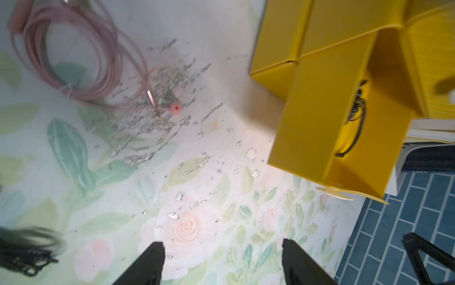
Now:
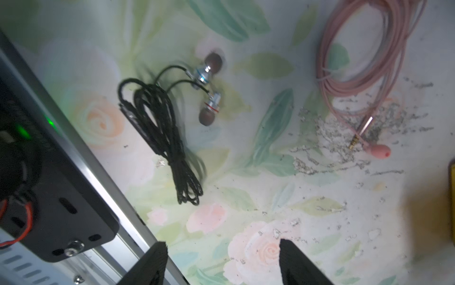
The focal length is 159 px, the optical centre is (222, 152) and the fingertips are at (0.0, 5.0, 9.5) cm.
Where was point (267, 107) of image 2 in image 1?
[49, 145]
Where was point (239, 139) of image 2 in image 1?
[51, 184]
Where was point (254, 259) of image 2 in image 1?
[178, 246]
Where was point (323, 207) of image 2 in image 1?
[190, 169]
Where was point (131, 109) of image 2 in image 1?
out of view
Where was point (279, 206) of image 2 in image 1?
[152, 197]
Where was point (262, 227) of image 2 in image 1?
[156, 221]
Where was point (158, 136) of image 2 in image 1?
out of view
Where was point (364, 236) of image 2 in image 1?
[246, 160]
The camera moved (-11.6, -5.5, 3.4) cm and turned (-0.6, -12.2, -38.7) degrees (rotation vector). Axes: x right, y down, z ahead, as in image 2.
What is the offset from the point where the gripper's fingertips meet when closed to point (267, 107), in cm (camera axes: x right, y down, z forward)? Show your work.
Same point in image 1: (49, 145)
Lens distortion: small
Without the rotation = (49, 145) rotated by (0.6, 12.2, 38.7) degrees = (141, 65)
Parallax in x = 141 − 267 = -126 px
Pixels from centre = 141 − 222 = -81 px
Depth = (focal length × move right − pixels from centre × move ahead) ÷ parallax = (159 × (-11.6) − (-81) × 3.4) ÷ (-126) = (-1844.4 − (-275.4)) ÷ (-126) = -1569 ÷ (-126) = 12.5 cm
Right of the camera ≈ 3.5 cm
Down from the camera ≈ -3.3 cm
From the fingertips = (right, down, depth) − fingertips = (3.5, -3.3, 12.5) − (0.0, 5.0, 9.5) = (3.5, -8.3, 3.0) cm
If I closed now, would that point be between the fingertips? no
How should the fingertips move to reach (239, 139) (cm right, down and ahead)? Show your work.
Same point in image 1: (51, 184)
Lens distortion: small
Without the rotation = (51, 184) rotated by (0.6, 12.2, 38.7) degrees = (124, 92)
Parallax in x = 124 − 239 = -115 px
Pixels from centre = 124 − 222 = -98 px
Depth = (focal length × move right − pixels from centre × move ahead) ÷ parallax = (159 × (-11.6) − (-98) × 3.4) ÷ (-115) = (-1844.4 − (-333.2)) ÷ (-115) = -1511.2 ÷ (-115) = 13.1 cm
Right of the camera = (x − centre x) × depth ÷ focal length = (239 − 222) × 13.1 ÷ 159 = 1.4 cm
Down from the camera = (y − centre y) × depth ÷ focal length = (139 − 152) × 13.1 ÷ 159 = -1.1 cm
From the fingertips = (right, down, depth) − fingertips = (1.4, -1.1, 13.1) − (0.0, 5.0, 9.5) = (1.4, -6.1, 3.6) cm
If I closed now, would that point be between the fingertips? no
